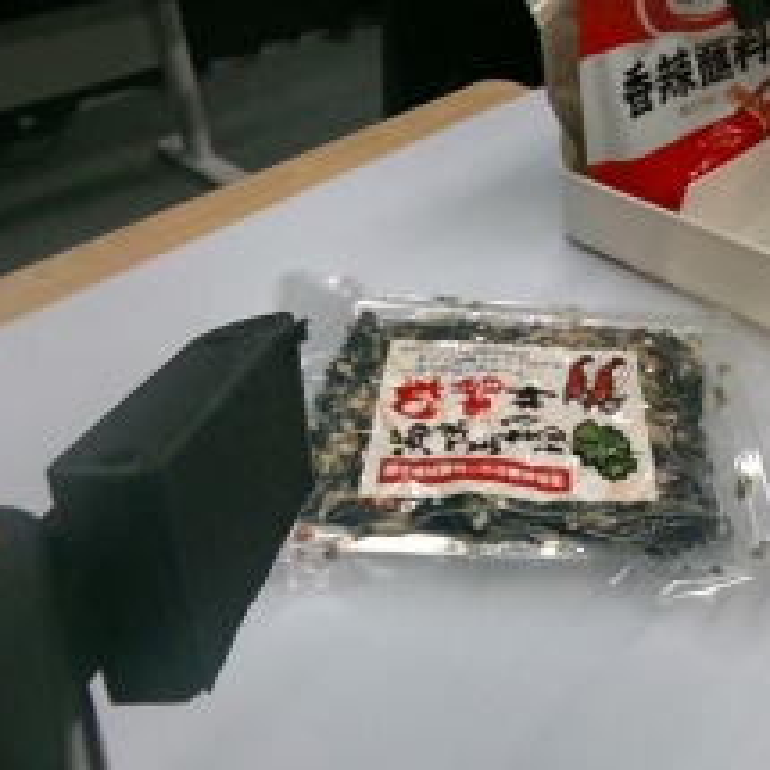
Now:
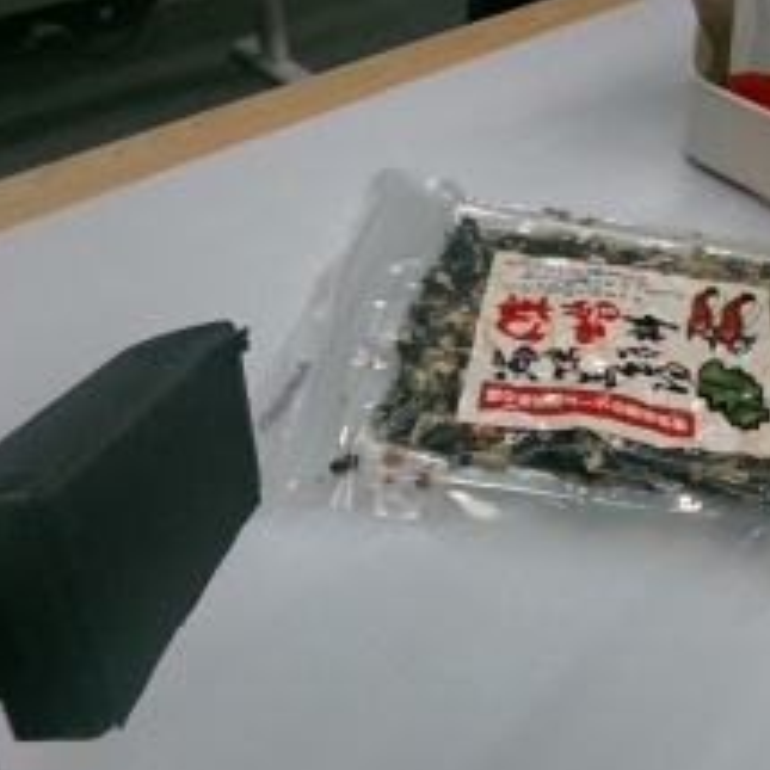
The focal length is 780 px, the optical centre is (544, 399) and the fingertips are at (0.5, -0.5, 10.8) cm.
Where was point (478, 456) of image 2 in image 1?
[378, 526]
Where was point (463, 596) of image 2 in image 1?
[370, 651]
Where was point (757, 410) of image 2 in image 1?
[625, 461]
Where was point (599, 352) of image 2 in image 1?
[485, 423]
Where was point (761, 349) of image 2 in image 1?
[629, 407]
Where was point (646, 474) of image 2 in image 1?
[528, 528]
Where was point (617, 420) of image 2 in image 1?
[501, 482]
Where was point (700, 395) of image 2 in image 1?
[574, 453]
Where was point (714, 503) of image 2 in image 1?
[588, 547]
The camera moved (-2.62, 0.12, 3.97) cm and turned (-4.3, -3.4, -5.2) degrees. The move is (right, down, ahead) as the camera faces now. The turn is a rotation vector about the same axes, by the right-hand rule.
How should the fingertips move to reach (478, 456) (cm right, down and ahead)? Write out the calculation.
In image 1: (378, 526)
Lens distortion: small
With the camera's turn undone = (378, 526) rotated by (4.3, 3.4, 5.2) degrees = (419, 452)
Disparity in x = 419 - 478 = -59 px
Pixels from centre = 419 - 544 = -125 px
Depth = (focal length × move right - pixels from centre × move ahead) / disparity = (780 × (-2.62) - (-125) × 3.97) / (-59) = (-2043.6 - (-496.25)) / (-59) = -1547.35 / (-59) = 26.2 cm
Right of the camera = (x - centre x) × depth / focal length = (478 - 544) × 26.2 / 780 = -2.2 cm
Down from the camera = (y - centre y) × depth / focal length = (456 - 399) × 26.2 / 780 = 1.9 cm
Offset = (right, down, depth) - fingertips = (-2.2, 1.9, 26.2) - (0.5, -0.5, 10.8) = (-2.7, 2.4, 15.4) cm
Between the fingers? no
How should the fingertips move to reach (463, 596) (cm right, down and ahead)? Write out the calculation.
In image 1: (370, 651)
Lens distortion: small
With the camera's turn undone = (370, 651) rotated by (4.3, 3.4, 5.2) degrees = (402, 571)
Disparity in x = 402 - 463 = -61 px
Pixels from centre = 402 - 544 = -142 px
Depth = (focal length × move right - pixels from centre × move ahead) / disparity = (780 × (-2.62) - (-142) × 3.97) / (-61) = (-2043.6 - (-563.74)) / (-61) = -1479.86 / (-61) = 24.3 cm
Right of the camera = (x - centre x) × depth / focal length = (463 - 544) × 24.3 / 780 = -2.5 cm
Down from the camera = (y - centre y) × depth / focal length = (596 - 399) × 24.3 / 780 = 6.1 cm
Offset = (right, down, depth) - fingertips = (-2.5, 6.1, 24.3) - (0.5, -0.5, 10.8) = (-3.0, 6.6, 13.5) cm
Between the fingers? no
